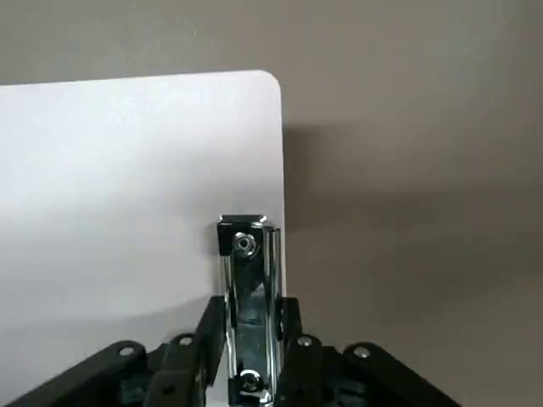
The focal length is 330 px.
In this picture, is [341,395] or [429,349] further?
[429,349]

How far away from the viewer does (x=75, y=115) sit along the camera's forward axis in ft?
0.43

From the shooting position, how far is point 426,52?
24.2 cm

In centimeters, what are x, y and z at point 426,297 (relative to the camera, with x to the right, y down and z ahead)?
(13.2, 7.7, 28.2)

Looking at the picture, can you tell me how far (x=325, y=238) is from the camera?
0.27 m

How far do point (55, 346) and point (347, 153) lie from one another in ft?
0.71

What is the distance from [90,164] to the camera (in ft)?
0.46

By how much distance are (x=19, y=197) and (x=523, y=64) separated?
13.15 inches

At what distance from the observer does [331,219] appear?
265mm

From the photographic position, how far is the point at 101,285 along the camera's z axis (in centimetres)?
15.2

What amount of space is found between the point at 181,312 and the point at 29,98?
0.362ft

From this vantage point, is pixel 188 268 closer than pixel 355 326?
Yes

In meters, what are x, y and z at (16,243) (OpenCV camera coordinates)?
(-0.116, 0.016, 0.147)

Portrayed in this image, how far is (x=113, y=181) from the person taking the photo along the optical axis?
0.14 m

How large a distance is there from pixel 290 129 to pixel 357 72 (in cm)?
6.5

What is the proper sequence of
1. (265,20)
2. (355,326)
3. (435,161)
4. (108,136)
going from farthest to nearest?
1. (355,326)
2. (435,161)
3. (265,20)
4. (108,136)

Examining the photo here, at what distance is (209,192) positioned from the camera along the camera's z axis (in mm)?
143

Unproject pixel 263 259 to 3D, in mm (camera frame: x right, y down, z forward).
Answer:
(-4, 22, 141)

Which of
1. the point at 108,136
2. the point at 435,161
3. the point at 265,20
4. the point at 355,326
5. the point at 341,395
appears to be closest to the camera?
the point at 341,395

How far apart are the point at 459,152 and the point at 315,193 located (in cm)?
11.8

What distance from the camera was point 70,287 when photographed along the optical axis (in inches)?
5.99

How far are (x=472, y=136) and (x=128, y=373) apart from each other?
0.28 meters
